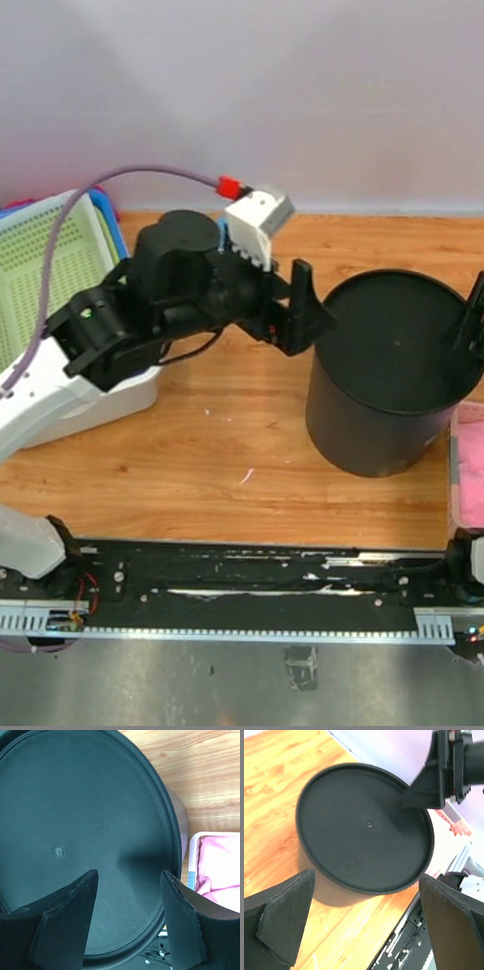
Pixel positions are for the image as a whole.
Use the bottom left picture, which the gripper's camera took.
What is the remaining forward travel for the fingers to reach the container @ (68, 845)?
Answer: 4.4 centimetres.
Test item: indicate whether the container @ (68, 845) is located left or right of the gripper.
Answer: Left.
